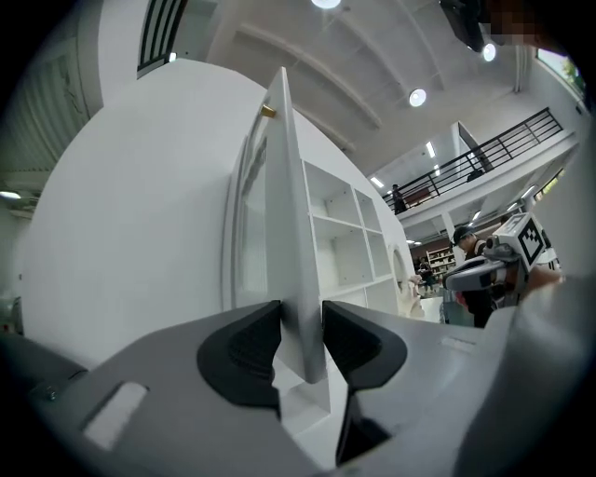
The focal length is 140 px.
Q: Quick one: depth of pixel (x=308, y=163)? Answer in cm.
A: 65.8 centimetres
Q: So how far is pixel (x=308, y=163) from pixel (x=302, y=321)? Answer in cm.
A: 71.6 centimetres
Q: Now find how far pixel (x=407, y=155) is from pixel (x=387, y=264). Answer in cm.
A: 569.7 centimetres
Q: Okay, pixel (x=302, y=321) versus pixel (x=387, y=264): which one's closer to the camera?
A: pixel (x=302, y=321)
